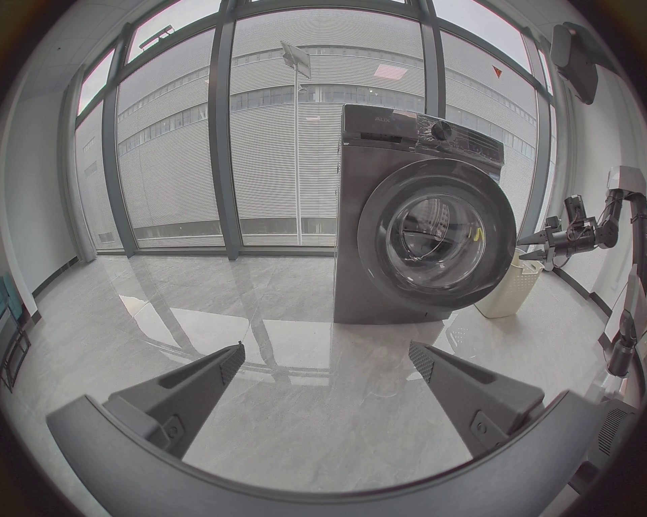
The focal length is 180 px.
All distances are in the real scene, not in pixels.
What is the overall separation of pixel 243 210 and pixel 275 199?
0.913 ft

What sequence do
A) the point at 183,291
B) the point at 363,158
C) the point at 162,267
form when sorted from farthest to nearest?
1. the point at 162,267
2. the point at 183,291
3. the point at 363,158

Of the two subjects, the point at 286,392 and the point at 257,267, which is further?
the point at 257,267

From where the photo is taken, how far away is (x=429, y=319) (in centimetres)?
74.1

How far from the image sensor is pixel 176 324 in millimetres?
697

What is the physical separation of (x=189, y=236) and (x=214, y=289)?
777mm

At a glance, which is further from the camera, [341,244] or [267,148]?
[267,148]

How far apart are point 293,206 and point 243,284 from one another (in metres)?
0.66

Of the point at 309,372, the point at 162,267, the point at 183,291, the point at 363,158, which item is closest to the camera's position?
the point at 363,158

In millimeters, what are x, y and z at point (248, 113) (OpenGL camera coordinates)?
(-518, 1002, -930)

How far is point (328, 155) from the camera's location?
1.08 meters

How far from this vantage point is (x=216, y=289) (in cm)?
97.6

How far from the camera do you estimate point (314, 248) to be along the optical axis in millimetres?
1385

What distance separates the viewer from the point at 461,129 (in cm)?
36.7

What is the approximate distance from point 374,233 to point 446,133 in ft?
1.26

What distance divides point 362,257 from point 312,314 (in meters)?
0.43

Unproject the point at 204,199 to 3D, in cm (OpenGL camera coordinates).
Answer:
(-95.1, 47.5, -119.6)

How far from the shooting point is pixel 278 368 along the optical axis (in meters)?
0.58

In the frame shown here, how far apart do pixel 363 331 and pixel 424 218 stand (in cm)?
53.1

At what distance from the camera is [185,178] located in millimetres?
1106

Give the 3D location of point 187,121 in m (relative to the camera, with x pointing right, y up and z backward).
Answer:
(-1.027, 1.037, -0.887)

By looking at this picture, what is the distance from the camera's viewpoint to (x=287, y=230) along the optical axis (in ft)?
4.47

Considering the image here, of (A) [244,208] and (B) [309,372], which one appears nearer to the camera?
(B) [309,372]
